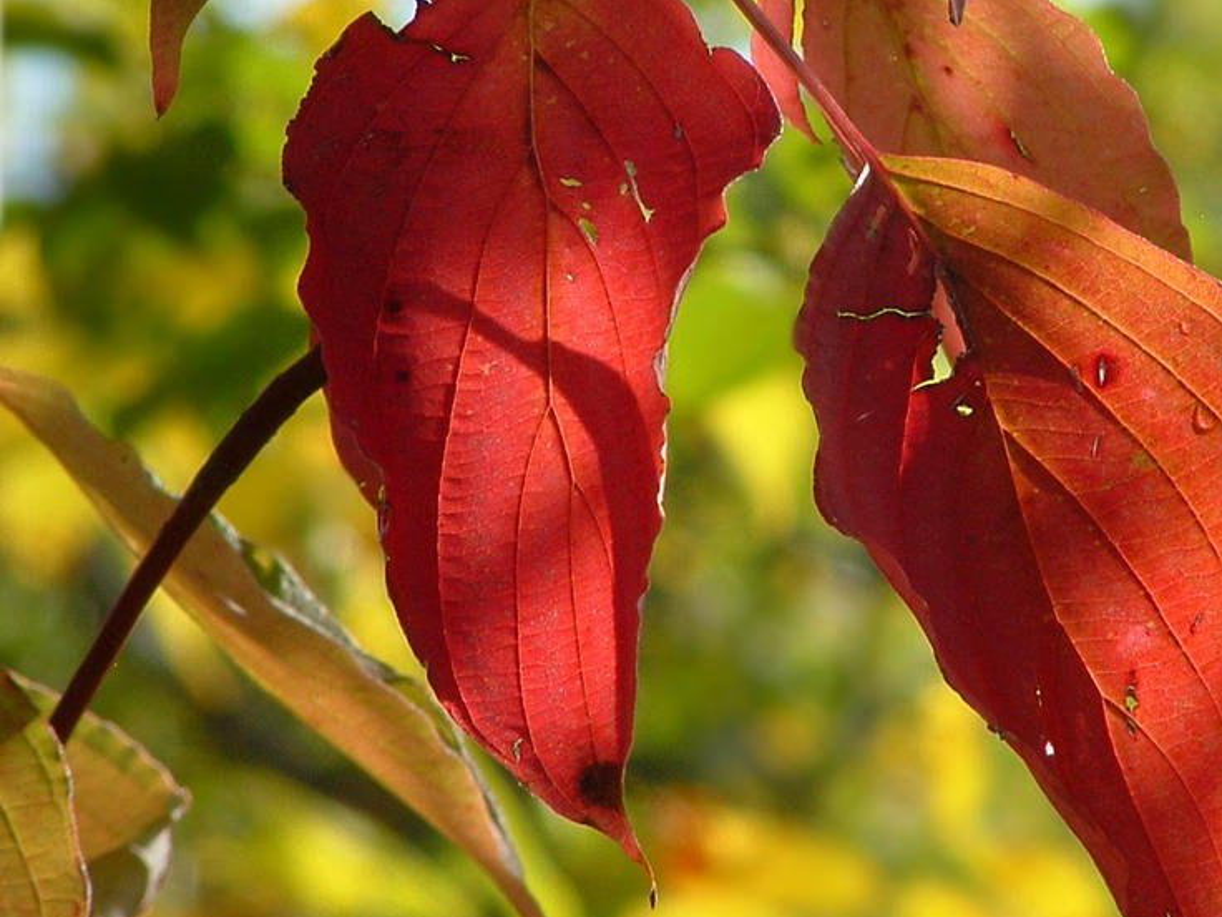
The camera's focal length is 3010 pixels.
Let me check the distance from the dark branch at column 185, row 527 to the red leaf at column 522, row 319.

4.0 centimetres.

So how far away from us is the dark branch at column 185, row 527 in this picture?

28.7 centimetres.

